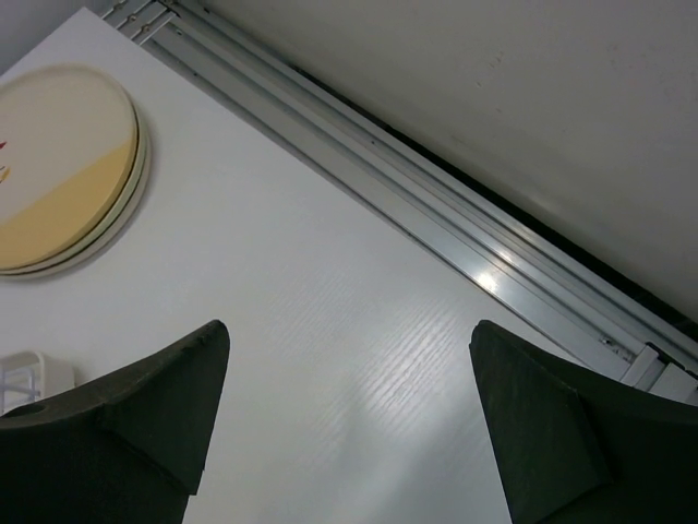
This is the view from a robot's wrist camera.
Can you estimate how far the rail at <436, 234> is from the spot at pixel <348, 400>? Tell me briefly.
The distance is about 141 millimetres.
How far back from the lens is the spot at pixel <76, 84>? Tell me briefly.
That's 415 millimetres.
Find the depth of the cream plate at <60, 168>. Tell me briefly.
It's about 389 millimetres away.
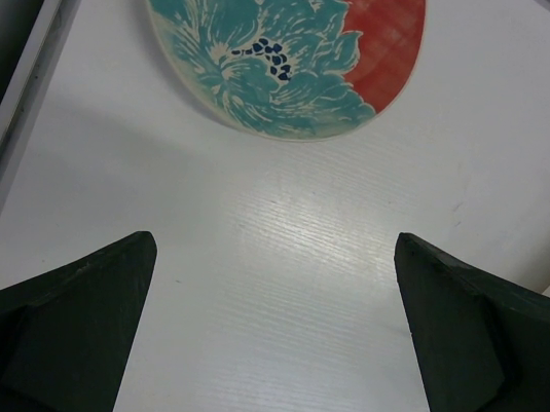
Can you estimate how far the spot at pixel <81, 233> is from the table edge rail at <20, 99>? Tell me briefly.
The distance is about 103 millimetres.
How far back from the lens is the table edge rail at <20, 99>? Tell me briefly.
That's 283 millimetres.
Find the depth of the spot at pixel <417, 39>. Tell me briefly.
It's about 313 millimetres away.
